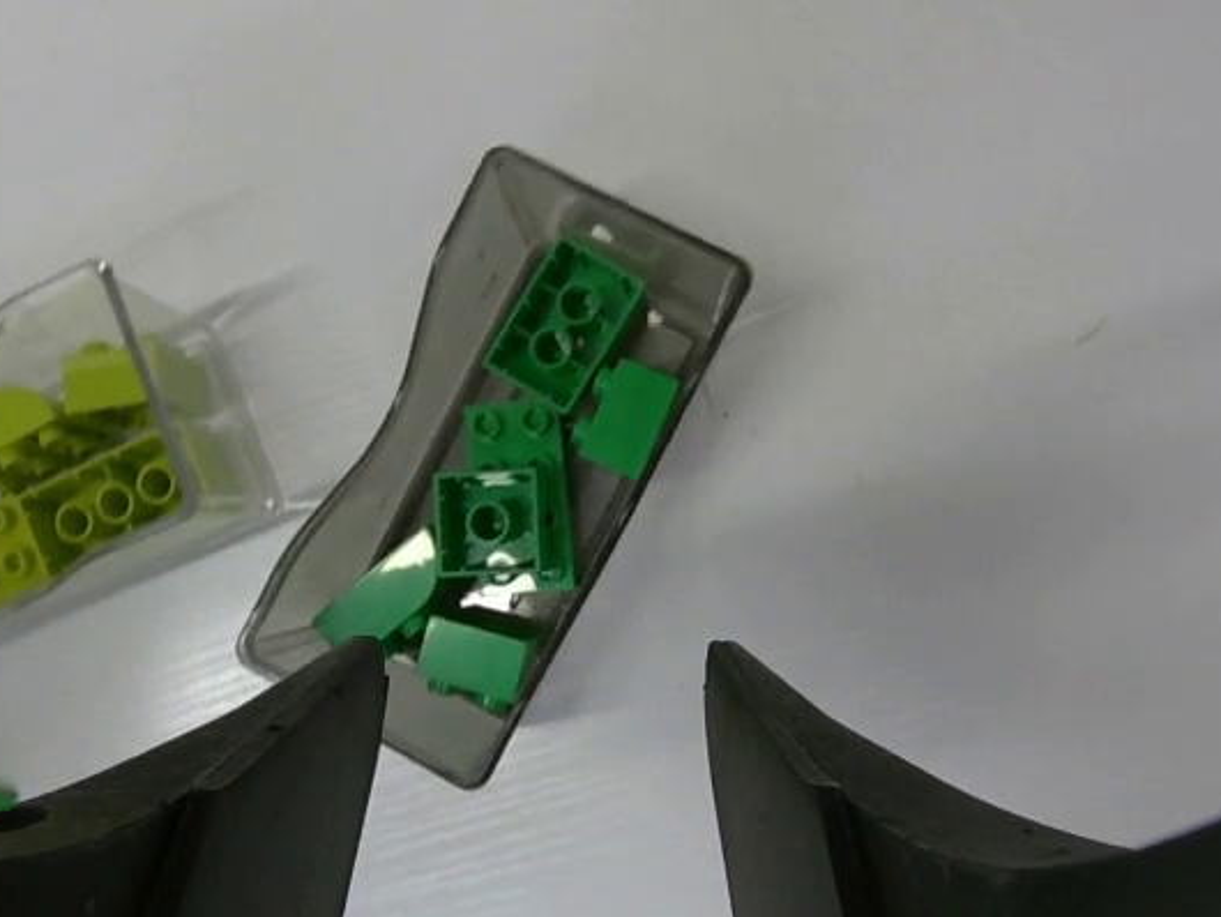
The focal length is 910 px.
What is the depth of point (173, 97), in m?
0.320
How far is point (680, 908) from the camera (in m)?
0.301
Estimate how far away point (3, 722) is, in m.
0.328
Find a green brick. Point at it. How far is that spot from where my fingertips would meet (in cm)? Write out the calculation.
Where the fingertips would meet: pixel (540, 662), depth ~ 14.9 cm
Green brick: pixel (618, 438), depth ~ 26.6 cm
Forward = object depth - fingertip depth = 26.6 - 14.9 = 11.7 cm
Right of the fingertips ~ 1.8 cm
Down from the fingertips ~ -5.1 cm
Distance = sqrt(forward**2 + right**2 + down**2) = sqrt(11.7**2 + 1.8**2 + (-5.1)**2) = 12.9 cm
